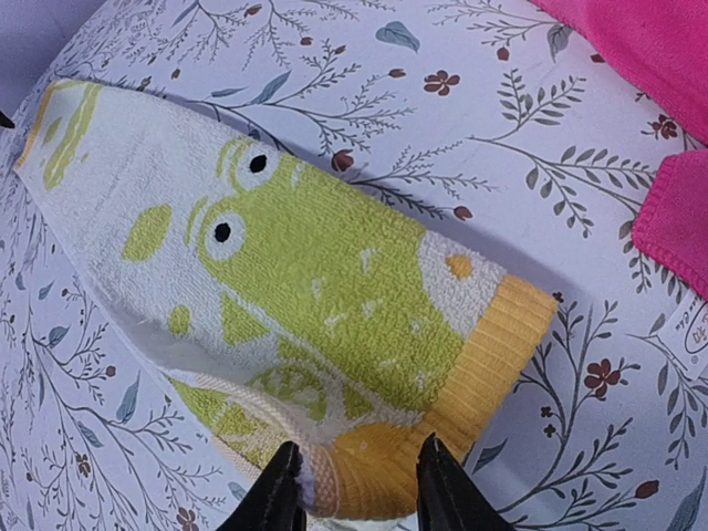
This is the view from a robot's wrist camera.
Horizontally, the pink towel at 672,218 is offset from the gripper to the right.
In the gripper's forward direction, the gap from the tips to the pink towel at 672,218 measures four centimetres.
